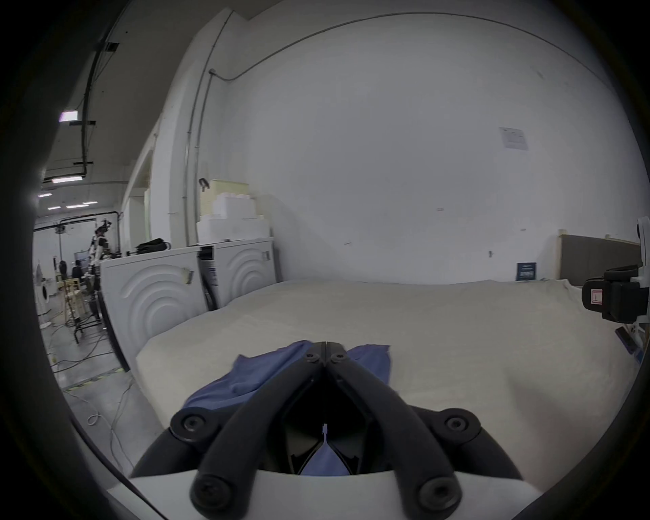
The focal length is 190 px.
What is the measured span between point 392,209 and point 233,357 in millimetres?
1177

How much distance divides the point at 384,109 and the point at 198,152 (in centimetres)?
187.6

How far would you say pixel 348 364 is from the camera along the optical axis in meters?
0.08

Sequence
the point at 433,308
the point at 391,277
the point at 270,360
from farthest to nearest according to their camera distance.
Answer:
the point at 391,277 → the point at 433,308 → the point at 270,360

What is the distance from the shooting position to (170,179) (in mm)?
1331

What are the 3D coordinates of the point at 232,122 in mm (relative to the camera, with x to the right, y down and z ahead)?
(-1115, -1659, 1731)

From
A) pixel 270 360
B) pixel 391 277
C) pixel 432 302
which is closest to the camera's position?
pixel 270 360

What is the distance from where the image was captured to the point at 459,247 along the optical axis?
1.02m

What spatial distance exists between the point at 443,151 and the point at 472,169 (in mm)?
223

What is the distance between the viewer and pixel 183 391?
0.32m

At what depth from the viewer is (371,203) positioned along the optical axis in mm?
1234

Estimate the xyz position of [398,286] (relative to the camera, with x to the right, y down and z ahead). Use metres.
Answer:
(0.428, 0.154, 1.070)

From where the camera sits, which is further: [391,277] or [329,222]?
[329,222]

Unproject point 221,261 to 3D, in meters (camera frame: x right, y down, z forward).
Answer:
(-0.626, 0.003, 1.046)

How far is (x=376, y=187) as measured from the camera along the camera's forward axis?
1202 millimetres

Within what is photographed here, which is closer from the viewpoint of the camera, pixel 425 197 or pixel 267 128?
pixel 425 197

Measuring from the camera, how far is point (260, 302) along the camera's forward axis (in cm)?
96.0

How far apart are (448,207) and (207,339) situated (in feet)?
4.67

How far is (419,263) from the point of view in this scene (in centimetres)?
115.3

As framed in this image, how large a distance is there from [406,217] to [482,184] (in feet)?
1.89

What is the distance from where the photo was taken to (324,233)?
1424 millimetres

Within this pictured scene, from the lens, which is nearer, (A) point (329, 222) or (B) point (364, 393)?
(B) point (364, 393)

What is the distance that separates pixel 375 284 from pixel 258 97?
2.24 metres
